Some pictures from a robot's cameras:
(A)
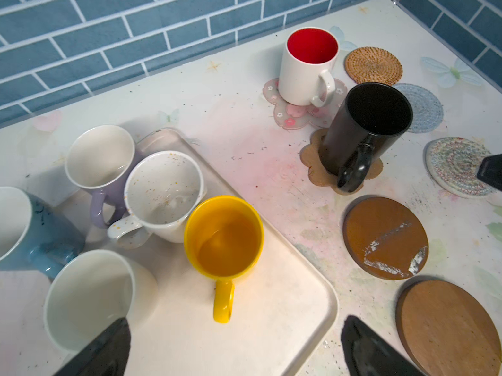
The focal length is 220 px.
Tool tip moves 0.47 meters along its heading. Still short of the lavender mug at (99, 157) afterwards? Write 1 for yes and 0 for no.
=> 0
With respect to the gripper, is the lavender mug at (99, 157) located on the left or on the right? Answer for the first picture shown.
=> Left.
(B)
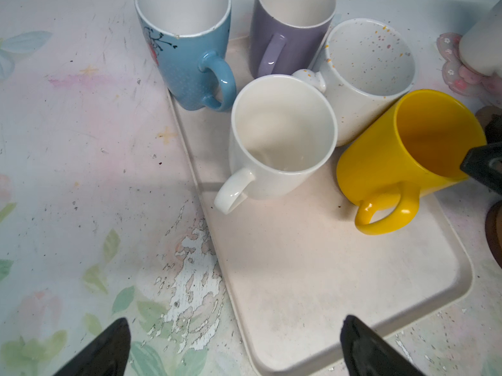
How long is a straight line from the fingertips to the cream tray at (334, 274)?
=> 0.180 meters.
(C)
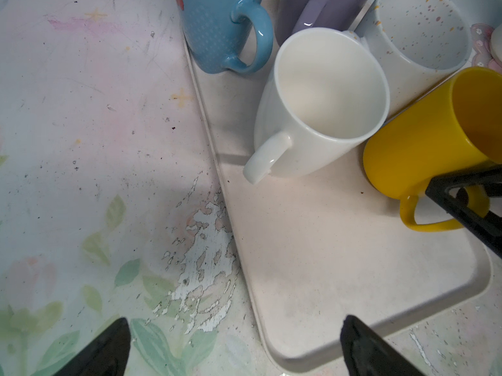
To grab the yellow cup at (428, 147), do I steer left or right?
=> Right.
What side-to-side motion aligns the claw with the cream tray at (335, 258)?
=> 0.102 meters right.
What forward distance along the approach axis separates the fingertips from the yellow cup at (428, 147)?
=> 0.108 meters.
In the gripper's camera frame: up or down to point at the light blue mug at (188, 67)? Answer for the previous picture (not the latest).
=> Up.
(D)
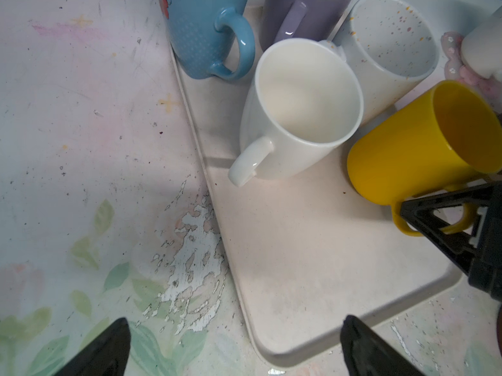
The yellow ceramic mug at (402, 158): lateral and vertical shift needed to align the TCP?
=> 0.145 meters right, then 0.031 meters up.
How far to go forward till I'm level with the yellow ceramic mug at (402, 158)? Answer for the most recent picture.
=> 0.119 meters.
